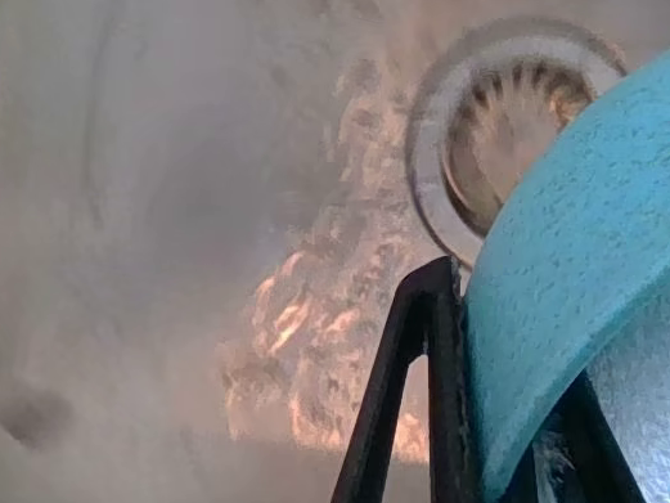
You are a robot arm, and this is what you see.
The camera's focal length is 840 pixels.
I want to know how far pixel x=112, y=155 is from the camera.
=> Somewhere near 14.3 inches.
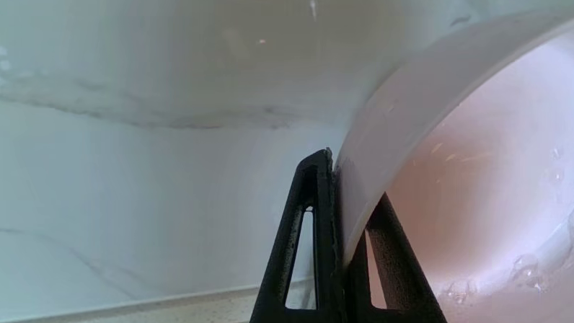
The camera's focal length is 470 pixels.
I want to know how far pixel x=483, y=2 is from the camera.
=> Somewhere near 16.5 inches.
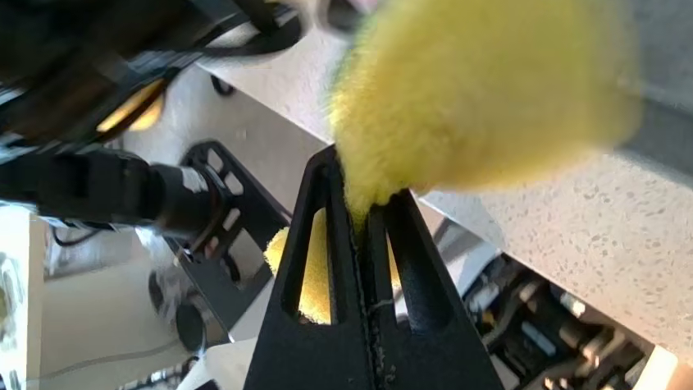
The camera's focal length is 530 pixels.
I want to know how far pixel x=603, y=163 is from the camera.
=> Somewhere near 13.8 inches.
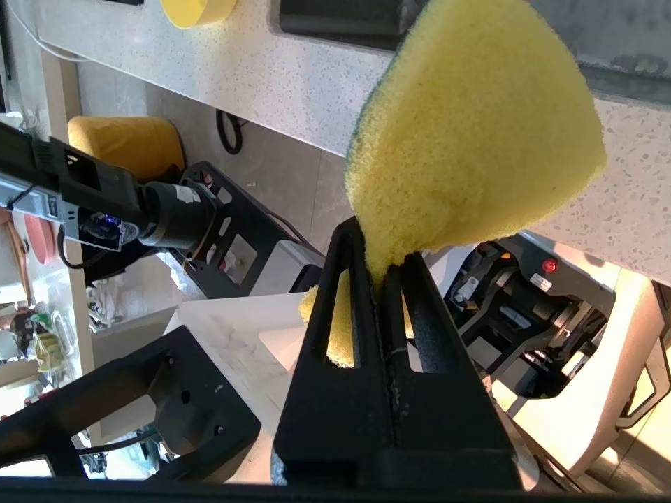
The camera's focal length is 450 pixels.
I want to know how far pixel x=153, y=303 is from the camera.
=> Somewhere near 124.9 inches.
